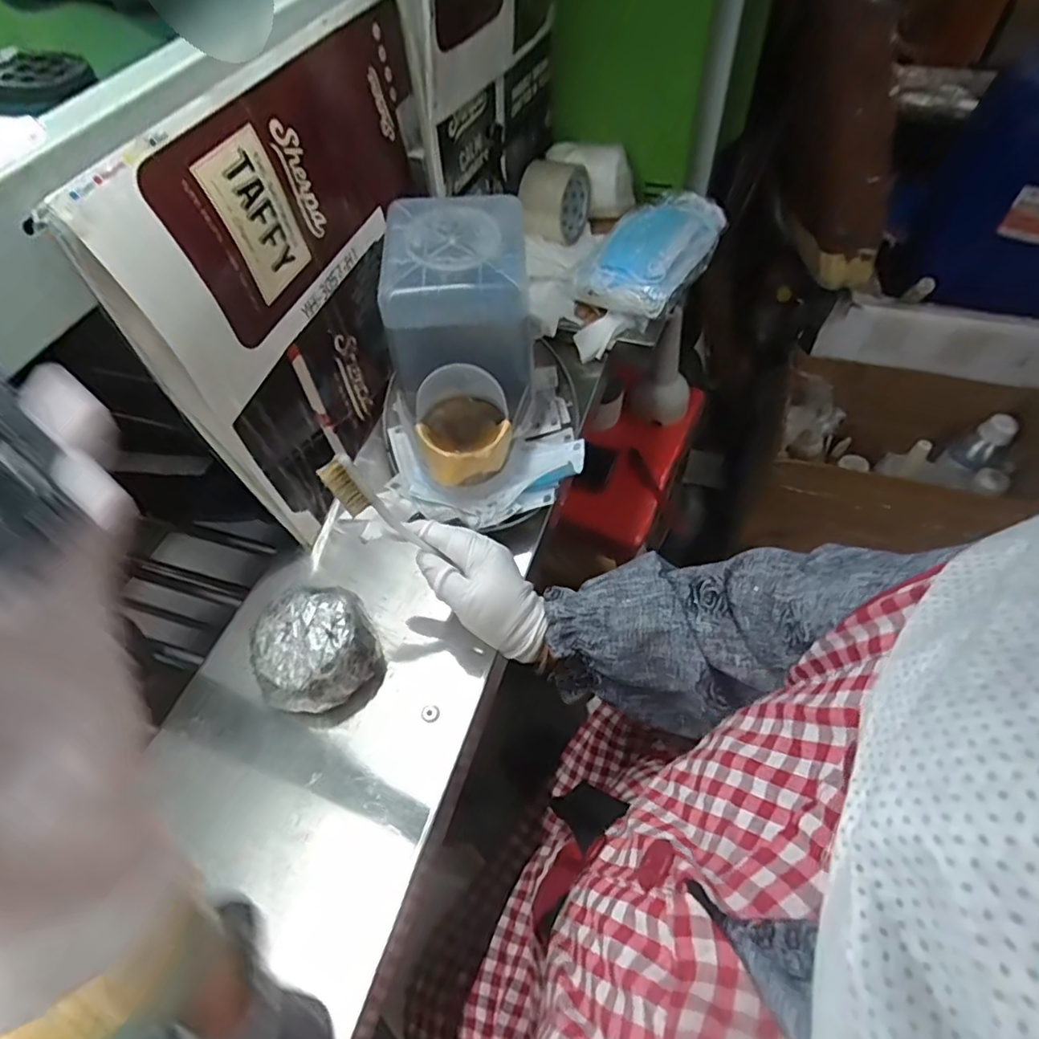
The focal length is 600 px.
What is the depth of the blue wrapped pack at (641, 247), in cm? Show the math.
Endpoints: (705, 197), (604, 309)
Real size ≈ 18.4 cm
Size in the image = √((705 - 604)² + (309 - 197)²) = 151 px
Distance from the camera = focal length × real size / size in the image = 600 × 18.4 / 151 = 73.1 cm
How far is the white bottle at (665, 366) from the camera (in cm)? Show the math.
Endpoints: (675, 307), (675, 422)
Real size ≈ 17.1 cm
Size in the image = 422 - 307 = 115 px
Distance from the camera = focal length × real size / size in the image = 600 × 17.1 / 115 = 89.2 cm
